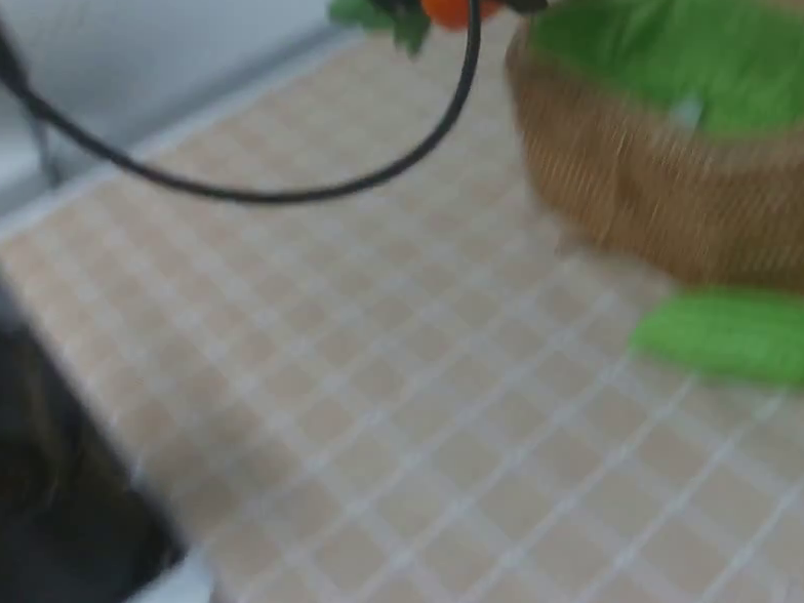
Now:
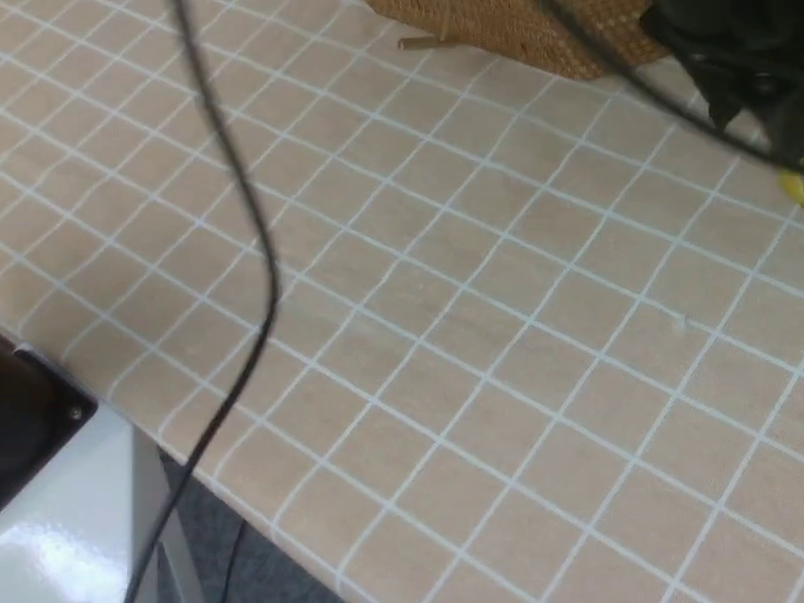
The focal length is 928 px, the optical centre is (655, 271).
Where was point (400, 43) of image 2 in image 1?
[556, 237]
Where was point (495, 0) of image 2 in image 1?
[656, 220]
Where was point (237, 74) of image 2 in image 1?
[403, 235]
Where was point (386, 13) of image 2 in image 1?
[549, 208]
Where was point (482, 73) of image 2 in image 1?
[625, 279]
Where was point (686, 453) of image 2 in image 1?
out of view
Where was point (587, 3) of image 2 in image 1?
[741, 240]
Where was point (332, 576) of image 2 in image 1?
out of view
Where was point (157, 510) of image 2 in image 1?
out of view
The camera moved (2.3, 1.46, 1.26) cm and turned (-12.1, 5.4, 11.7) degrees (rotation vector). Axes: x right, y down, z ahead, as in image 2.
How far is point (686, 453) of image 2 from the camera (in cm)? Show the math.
In image 1: out of view, so can't triangulate
Depth ≈ 46.4 cm
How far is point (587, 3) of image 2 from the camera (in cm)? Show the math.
In image 1: (741, 240)
Lens distortion: small
Without the rotation = (741, 240) rotated by (12.1, -5.4, -11.7) degrees = (626, 33)
Parallax in x = 626 − 587 = 39 px
Pixels from centre = 626 − 655 = -29 px
Depth = (focal length × move right − pixels from centre × move ahead) / parallax = (928 × 2.3 − (-29) × 1.26) / 39 = (2134.4 − (-36.54)) / 39 = 2170.94 / 39 = 55.7 cm
